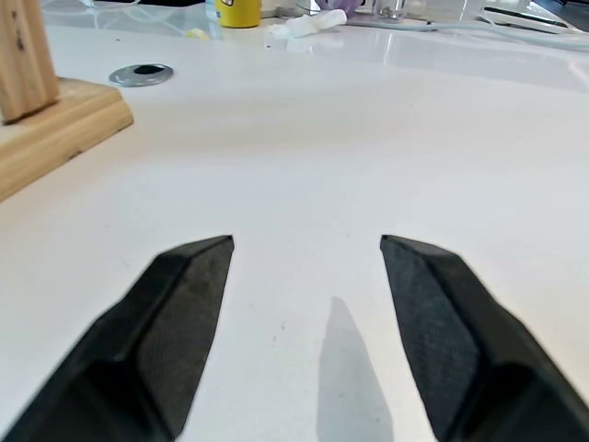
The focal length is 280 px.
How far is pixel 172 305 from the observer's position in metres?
0.06

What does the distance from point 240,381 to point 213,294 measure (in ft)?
0.12

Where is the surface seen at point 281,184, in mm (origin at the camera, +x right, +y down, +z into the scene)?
(-11, -31, 171)

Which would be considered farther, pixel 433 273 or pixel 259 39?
pixel 259 39

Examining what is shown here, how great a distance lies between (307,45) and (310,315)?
40.0cm

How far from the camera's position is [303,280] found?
127 millimetres

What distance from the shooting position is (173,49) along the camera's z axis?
0.35 meters

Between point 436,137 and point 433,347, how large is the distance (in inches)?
7.73

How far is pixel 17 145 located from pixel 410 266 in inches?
8.16

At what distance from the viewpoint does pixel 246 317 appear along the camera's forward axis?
0.12 meters

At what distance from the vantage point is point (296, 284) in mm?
126

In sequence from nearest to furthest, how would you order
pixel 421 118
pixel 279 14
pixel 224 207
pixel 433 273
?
pixel 433 273
pixel 224 207
pixel 421 118
pixel 279 14

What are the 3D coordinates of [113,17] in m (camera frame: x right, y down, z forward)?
(-0.318, -0.373, 0.474)

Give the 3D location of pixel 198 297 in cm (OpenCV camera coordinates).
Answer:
(-2.6, 1.7, 7.3)

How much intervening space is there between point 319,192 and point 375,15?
0.54 metres

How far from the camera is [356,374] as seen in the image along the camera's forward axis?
101 millimetres

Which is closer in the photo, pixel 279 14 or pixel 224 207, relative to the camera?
pixel 224 207

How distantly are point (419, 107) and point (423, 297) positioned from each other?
238 millimetres

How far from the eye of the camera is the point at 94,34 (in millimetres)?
392

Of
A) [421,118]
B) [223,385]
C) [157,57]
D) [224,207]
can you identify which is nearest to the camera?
[223,385]

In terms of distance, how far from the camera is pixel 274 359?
0.341 feet

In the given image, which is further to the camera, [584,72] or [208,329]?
[584,72]

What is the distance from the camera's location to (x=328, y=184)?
173 mm
